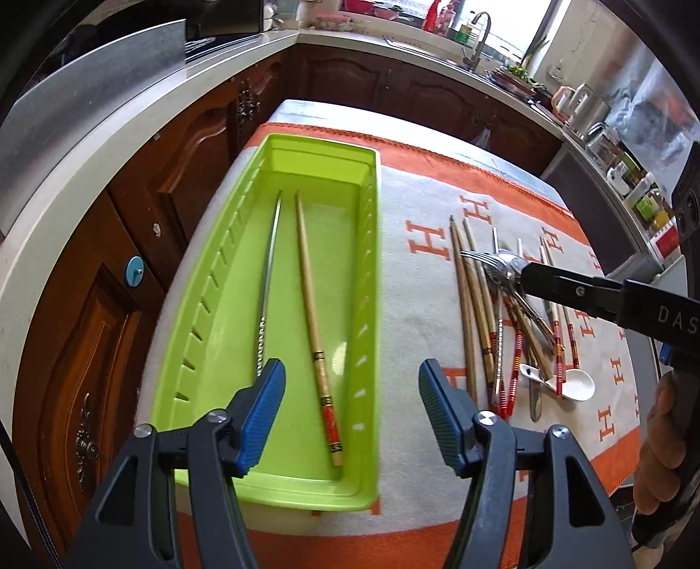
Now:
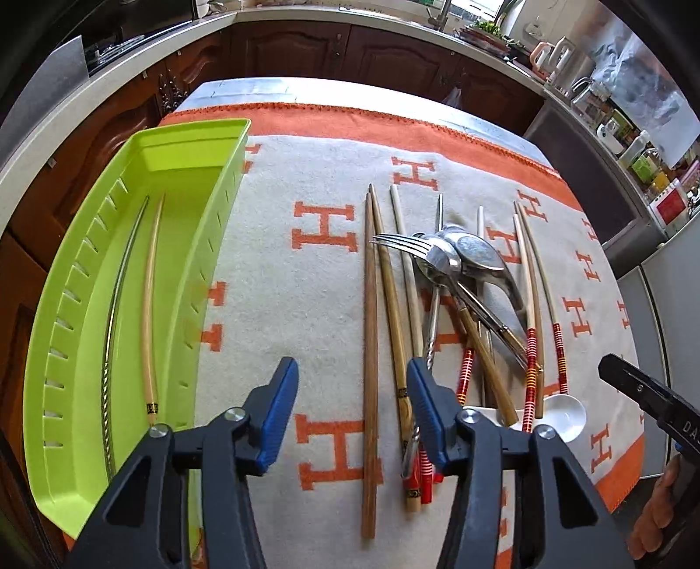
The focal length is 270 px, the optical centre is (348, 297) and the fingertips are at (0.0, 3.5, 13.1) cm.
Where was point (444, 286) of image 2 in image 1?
[503, 289]
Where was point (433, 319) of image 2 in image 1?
[499, 308]
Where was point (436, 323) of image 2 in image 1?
[501, 310]
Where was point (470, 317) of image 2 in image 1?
[520, 309]
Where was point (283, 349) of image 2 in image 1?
[415, 318]
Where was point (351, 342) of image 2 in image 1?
[455, 318]
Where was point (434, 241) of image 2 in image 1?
[497, 259]
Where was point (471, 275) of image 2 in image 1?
[519, 283]
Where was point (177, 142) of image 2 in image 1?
[308, 152]
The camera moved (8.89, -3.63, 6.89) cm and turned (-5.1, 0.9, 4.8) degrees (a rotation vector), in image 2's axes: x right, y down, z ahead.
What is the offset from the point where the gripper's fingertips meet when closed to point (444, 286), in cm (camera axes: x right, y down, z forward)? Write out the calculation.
Match in image 1: (503, 289)
Lens distortion: too large to triangulate
Depth by eye ≈ 18.2 cm
Right of the camera ≈ 6.8 cm
Down from the camera ≈ -0.7 cm
From the fingertips = (right, down, depth) − fingertips = (6.8, -0.7, 18.2) − (0.0, 3.5, 13.1) = (6.8, -4.2, 5.1) cm
If I closed now, would that point be between the fingertips? no
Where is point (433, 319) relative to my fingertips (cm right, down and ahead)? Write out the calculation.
Match in image 1: (499, 308)
Lens distortion: too large to triangulate
Depth by eye ≈ 16.2 cm
Right of the camera ≈ 5.3 cm
Down from the camera ≈ 1.4 cm
From the fingertips = (right, down, depth) − fingertips = (5.3, 1.4, 16.2) − (0.0, 3.5, 13.1) = (5.3, -2.1, 3.1) cm
If I closed now, would that point be between the fingertips? no
